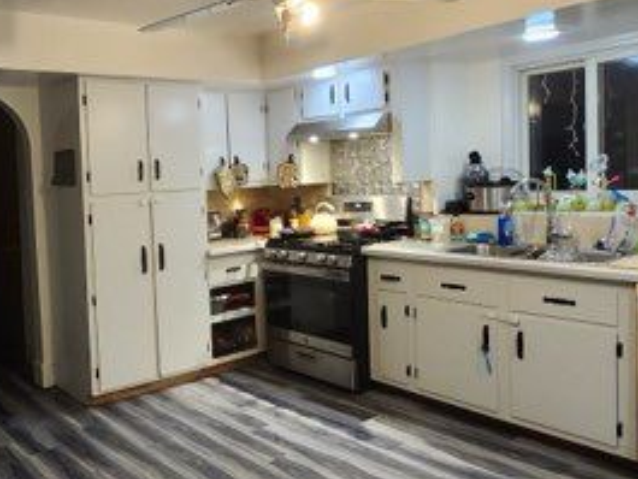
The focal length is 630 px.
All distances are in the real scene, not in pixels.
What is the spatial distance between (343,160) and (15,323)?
9.02 feet

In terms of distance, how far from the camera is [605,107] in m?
4.06

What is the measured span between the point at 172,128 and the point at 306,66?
967 millimetres

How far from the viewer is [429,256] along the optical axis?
3730mm

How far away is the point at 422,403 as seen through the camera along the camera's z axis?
157 inches

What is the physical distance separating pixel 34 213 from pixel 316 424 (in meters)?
2.21

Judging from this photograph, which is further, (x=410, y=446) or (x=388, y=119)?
(x=388, y=119)

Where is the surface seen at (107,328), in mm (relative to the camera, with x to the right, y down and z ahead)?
(-1319, 554, 3761)

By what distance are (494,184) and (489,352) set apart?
116 centimetres

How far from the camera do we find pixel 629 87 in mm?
3965

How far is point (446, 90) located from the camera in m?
4.37

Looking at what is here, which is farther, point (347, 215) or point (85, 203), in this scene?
point (347, 215)

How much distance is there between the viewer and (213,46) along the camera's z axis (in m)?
4.21

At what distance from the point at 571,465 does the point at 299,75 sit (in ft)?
8.83

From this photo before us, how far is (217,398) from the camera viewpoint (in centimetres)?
397

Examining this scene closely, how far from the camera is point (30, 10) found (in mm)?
3180

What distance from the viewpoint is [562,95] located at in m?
4.21

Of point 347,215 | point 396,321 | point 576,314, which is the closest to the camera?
point 576,314

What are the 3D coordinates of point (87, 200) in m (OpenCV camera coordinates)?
(-1.40, -0.23, 3.61)

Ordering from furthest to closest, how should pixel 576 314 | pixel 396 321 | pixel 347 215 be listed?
pixel 347 215 → pixel 396 321 → pixel 576 314

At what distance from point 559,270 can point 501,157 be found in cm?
131

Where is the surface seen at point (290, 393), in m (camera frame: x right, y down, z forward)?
(-0.22, 0.96, 4.10)

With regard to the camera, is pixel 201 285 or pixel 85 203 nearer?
pixel 85 203
